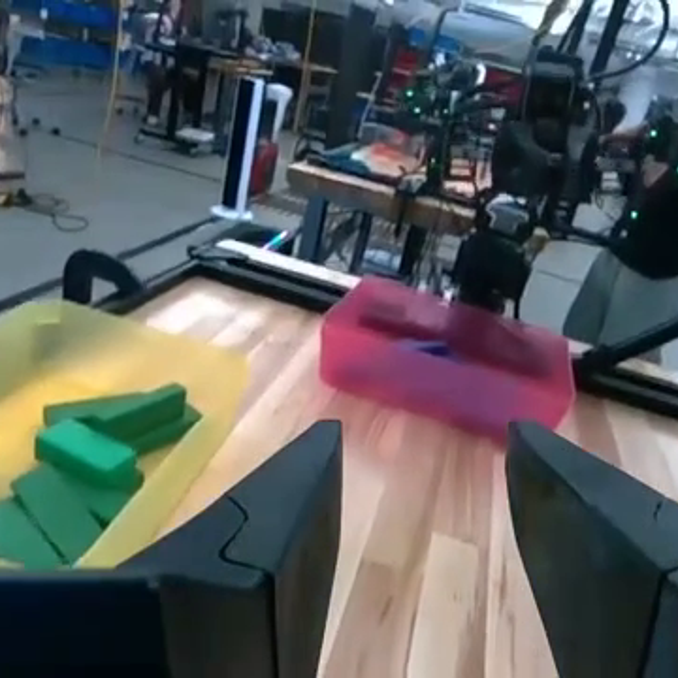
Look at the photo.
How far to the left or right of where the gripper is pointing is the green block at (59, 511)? left by 20.0 cm
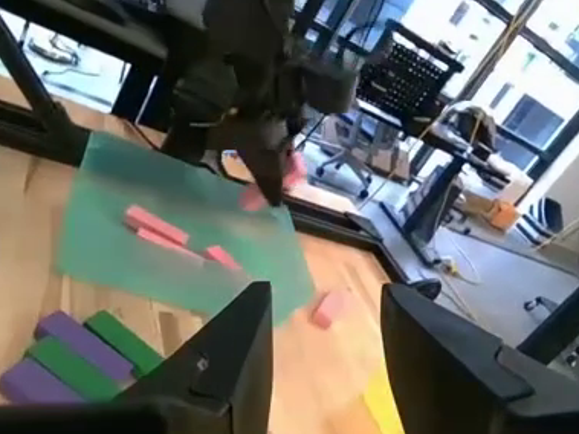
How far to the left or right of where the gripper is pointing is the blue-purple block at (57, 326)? left by 19.0 cm
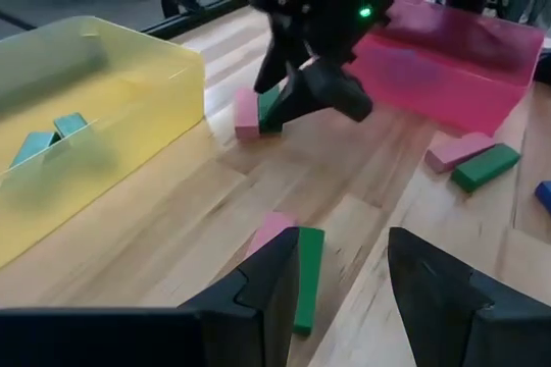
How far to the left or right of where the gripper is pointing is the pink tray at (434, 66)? right by 11.0 cm
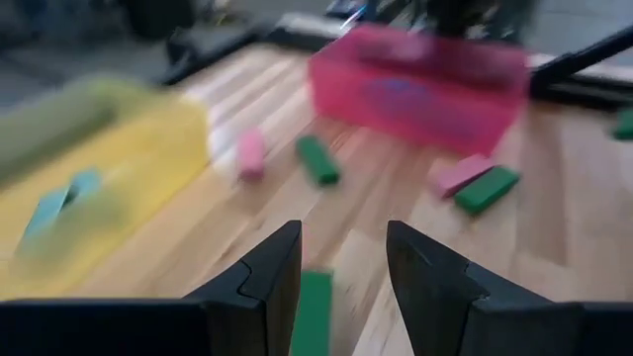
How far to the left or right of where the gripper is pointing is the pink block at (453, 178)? right by 12.7 cm
